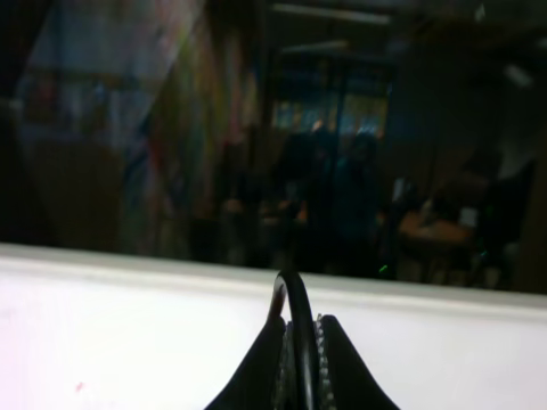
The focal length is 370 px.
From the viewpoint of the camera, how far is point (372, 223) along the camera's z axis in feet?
2.092

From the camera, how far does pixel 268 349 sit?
0.075 m

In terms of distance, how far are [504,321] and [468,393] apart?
13.5 centimetres

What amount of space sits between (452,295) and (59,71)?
2.410 ft

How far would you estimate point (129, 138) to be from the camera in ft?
2.068

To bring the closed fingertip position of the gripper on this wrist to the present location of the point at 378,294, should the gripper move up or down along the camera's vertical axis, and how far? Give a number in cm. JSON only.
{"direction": "down", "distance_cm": 10.8}

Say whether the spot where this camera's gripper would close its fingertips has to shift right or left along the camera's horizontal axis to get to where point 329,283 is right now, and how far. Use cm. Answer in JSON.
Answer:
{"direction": "right", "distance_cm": 8.5}

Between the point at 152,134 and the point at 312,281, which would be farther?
the point at 152,134

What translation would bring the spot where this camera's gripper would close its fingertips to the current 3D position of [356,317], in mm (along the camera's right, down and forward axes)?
(124, 143, 479)

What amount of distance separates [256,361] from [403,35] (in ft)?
2.116

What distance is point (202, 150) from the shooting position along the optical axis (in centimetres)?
62.9

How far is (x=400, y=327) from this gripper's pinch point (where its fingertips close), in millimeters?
540

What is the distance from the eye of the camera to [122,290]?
596 millimetres

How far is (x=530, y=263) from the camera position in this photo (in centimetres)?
64.7

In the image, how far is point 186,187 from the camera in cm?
63.7

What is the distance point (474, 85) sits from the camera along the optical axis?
603 mm

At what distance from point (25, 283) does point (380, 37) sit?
689mm

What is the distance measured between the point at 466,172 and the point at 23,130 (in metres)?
0.752

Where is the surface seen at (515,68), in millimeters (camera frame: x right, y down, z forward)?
(414, -233, 597)

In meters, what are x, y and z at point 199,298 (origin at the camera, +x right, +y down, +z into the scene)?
(-0.114, 0.147, 0.589)

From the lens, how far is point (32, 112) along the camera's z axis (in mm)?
632

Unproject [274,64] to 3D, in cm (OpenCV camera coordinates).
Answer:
(0.2, -23.0, 60.6)

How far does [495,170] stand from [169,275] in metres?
0.584
